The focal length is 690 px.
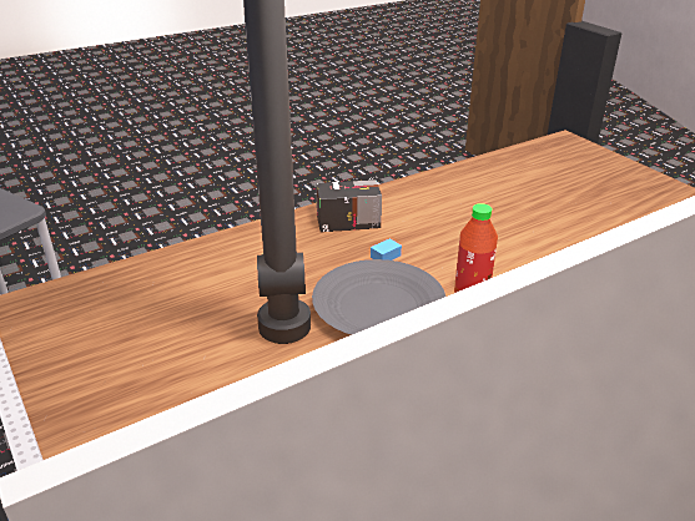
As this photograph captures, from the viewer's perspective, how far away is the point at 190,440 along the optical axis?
386 millimetres

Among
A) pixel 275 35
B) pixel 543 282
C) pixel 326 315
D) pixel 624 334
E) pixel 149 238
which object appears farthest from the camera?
pixel 149 238

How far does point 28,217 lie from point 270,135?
146.2cm

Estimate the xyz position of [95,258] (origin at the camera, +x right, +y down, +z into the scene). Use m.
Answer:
(-0.982, -0.007, 2.729)

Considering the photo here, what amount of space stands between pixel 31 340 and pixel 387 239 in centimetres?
60.7

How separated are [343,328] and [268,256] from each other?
0.166 metres

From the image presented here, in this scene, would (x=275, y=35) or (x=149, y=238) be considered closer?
(x=275, y=35)

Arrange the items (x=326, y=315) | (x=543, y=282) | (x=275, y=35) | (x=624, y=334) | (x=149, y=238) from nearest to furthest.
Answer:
(x=543, y=282)
(x=624, y=334)
(x=275, y=35)
(x=326, y=315)
(x=149, y=238)

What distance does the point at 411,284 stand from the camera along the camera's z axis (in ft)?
3.821

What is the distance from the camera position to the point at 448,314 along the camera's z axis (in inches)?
18.35

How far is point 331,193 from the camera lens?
130.3 cm

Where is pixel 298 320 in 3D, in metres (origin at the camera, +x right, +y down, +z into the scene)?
(-0.073, 0.091, 1.042)

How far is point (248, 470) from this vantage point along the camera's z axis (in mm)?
425

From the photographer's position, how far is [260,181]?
0.926 m

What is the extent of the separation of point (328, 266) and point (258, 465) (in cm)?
81.0

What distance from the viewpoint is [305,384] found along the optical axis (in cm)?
41.6

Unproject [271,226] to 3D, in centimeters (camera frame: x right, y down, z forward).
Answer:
(-10.4, -4.7, 95.4)

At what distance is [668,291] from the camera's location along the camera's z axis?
2.053 feet

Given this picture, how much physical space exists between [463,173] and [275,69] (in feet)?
2.568

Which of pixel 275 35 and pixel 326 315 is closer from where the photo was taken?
pixel 275 35

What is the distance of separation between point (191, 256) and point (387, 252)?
35.3 cm

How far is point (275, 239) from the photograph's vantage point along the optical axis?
0.965m
